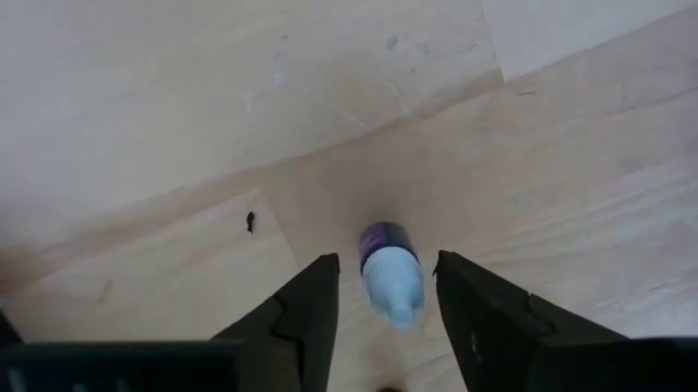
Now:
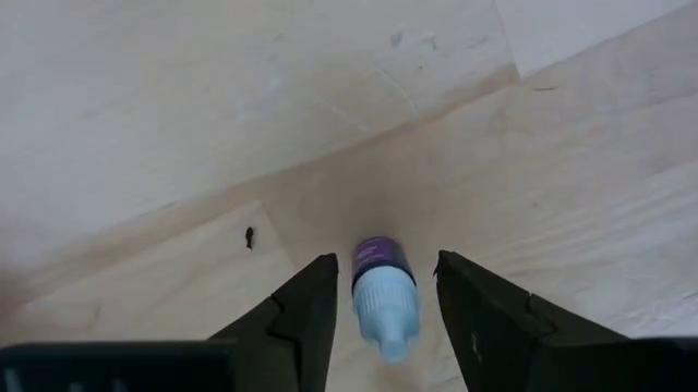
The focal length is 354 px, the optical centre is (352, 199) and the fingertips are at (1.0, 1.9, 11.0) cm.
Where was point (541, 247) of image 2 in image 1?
[523, 239]
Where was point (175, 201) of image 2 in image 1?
[182, 186]
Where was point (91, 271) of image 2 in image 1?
[102, 249]
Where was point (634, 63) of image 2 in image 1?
[608, 73]
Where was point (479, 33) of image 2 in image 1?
[468, 40]
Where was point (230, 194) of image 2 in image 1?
[233, 181]
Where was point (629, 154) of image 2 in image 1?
[602, 156]
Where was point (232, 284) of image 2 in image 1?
[233, 265]
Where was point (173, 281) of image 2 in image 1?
[178, 260]
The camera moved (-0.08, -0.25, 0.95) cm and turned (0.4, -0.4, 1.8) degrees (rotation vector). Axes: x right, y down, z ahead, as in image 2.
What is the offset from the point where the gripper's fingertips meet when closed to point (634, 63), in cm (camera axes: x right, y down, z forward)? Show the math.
In image 1: (608, 73)
Lens distortion: small
Without the rotation = (608, 73) rotated by (-0.4, 0.4, -1.8) degrees = (607, 67)
Shift in x = 607 − 634 = -27 px
Pixels from centre = 607 − 352 = 255 px
Depth = (focal length × move right − pixels from centre × move ahead) ÷ shift = (354 × (-0.08) − 255 × 0.95) ÷ (-27) = (-28.32 − 242.25) ÷ (-27) = -270.57 ÷ (-27) = 10.0 cm
Right of the camera = (x − centre x) × depth ÷ focal length = (634 − 352) × 10.0 ÷ 354 = 8.0 cm
Down from the camera = (y − centre y) × depth ÷ focal length = (63 − 199) × 10.0 ÷ 354 = -3.8 cm
Offset = (right, down, depth) − fingertips = (8.0, -3.8, 10.0) − (1.0, 1.9, 11.0) = (7.0, -5.7, -1.0) cm
Would closing now pinch that exact spot? no
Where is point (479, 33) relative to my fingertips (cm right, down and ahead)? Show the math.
In image 1: (468, 40)
Lens distortion: small
Without the rotation = (468, 40) rotated by (-0.4, 0.4, -1.8) degrees = (465, 39)
Shift in x = 465 − 479 = -14 px
Pixels from centre = 465 − 352 = 113 px
Depth = (focal length × move right − pixels from centre × move ahead) ÷ shift = (354 × (-0.08) − 113 × 0.95) ÷ (-14) = (-28.32 − 107.35) ÷ (-14) = -135.67 ÷ (-14) = 9.7 cm
Right of the camera = (x − centre x) × depth ÷ focal length = (479 − 352) × 9.7 ÷ 354 = 3.5 cm
Down from the camera = (y − centre y) × depth ÷ focal length = (33 − 199) × 9.7 ÷ 354 = -4.5 cm
Offset = (right, down, depth) − fingertips = (3.5, -4.5, 9.7) − (1.0, 1.9, 11.0) = (2.5, -6.4, -1.3) cm
Would closing now pinch that exact spot? no
